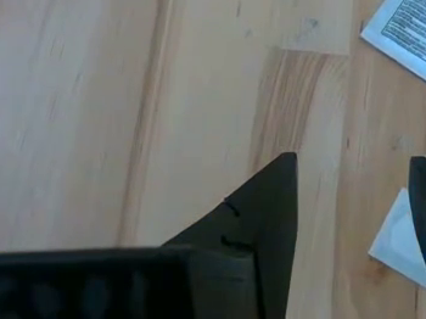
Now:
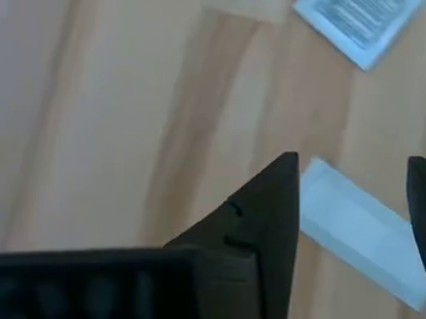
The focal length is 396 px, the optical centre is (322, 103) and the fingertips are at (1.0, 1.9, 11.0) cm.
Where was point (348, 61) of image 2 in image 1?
[423, 83]
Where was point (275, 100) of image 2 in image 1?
[353, 131]
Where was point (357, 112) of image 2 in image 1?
out of view
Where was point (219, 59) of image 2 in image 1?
[292, 96]
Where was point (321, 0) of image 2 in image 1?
[388, 24]
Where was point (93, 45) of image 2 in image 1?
[172, 97]
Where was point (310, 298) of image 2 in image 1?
out of view
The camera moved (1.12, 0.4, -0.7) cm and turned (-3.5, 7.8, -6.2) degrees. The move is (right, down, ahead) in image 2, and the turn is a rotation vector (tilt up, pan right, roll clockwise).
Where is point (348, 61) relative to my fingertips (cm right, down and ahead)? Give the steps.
Same point in image 1: (423, 83)
Lens distortion: small
With the camera's turn undone = (423, 83) rotated by (3.5, -7.8, 6.2) degrees = (370, 67)
Disparity in x = 370 - 348 = 22 px
Pixels from centre = 370 - 322 = 48 px
Depth = (focal length * move right - pixels from centre * move ahead) / disparity = (396 * 1.12 - 48 * (-0.7)) / 22 = (443.52 - (-33.6)) / 22 = 477.12 / 22 = 21.7 cm
Right of the camera = (x - centre x) * depth / focal length = (348 - 322) * 21.7 / 396 = 1.4 cm
Down from the camera = (y - centre y) * depth / focal length = (61 - 103) * 21.7 / 396 = -2.3 cm
Offset = (right, down, depth) - fingertips = (1.4, -2.3, 21.7) - (1.0, 1.9, 11.0) = (0.4, -4.2, 10.7) cm
Would the fingertips close on that exact spot? no
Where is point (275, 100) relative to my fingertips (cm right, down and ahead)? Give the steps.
Same point in image 1: (353, 131)
Lens distortion: small
With the camera's turn undone = (353, 131) rotated by (3.5, -7.8, 6.2) degrees = (297, 107)
Disparity in x = 297 - 275 = 22 px
Pixels from centre = 297 - 322 = -25 px
Depth = (focal length * move right - pixels from centre * move ahead) / disparity = (396 * 1.12 - (-25) * (-0.7)) / 22 = (443.52 - 17.5) / 22 = 426.02 / 22 = 19.4 cm
Right of the camera = (x - centre x) * depth / focal length = (275 - 322) * 19.4 / 396 = -2.3 cm
Down from the camera = (y - centre y) * depth / focal length = (100 - 103) * 19.4 / 396 = -0.1 cm
Offset = (right, down, depth) - fingertips = (-2.3, -0.1, 19.4) - (1.0, 1.9, 11.0) = (-3.3, -2.0, 8.4) cm
Would the fingertips close on that exact spot? no
